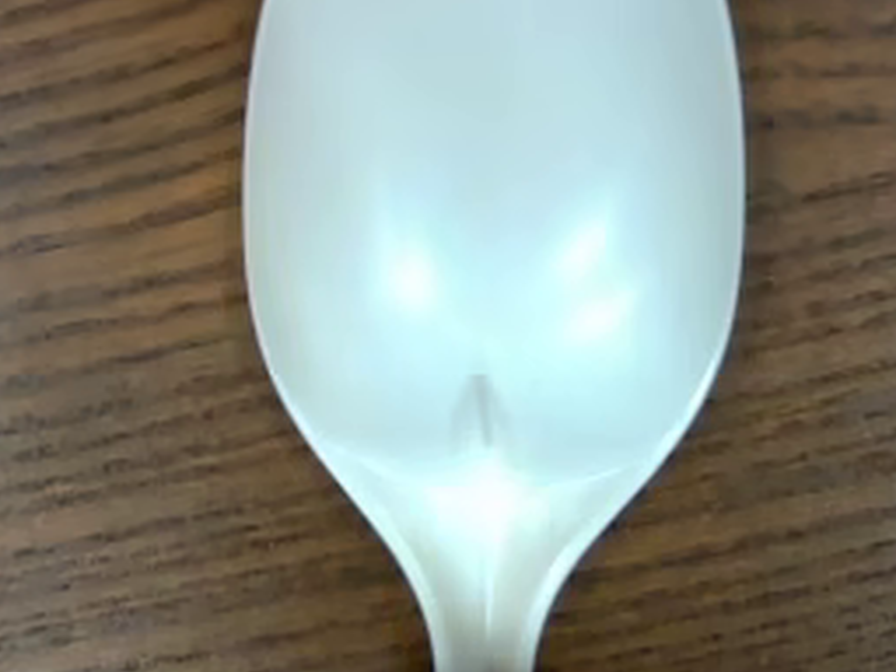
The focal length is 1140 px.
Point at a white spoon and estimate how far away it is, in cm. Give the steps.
Pixel: (498, 99)
Edge pixels: (260, 332), (726, 332)
Apparent size = 726 - 260 = 466 px
Physical size ≈ 3.5 cm
Depth = focal length · physical size / apparent size = 1140 · 3.5 / 466 = 8.6 cm
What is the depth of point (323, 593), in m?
0.094
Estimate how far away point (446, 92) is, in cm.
8.1
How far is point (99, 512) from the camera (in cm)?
9.3
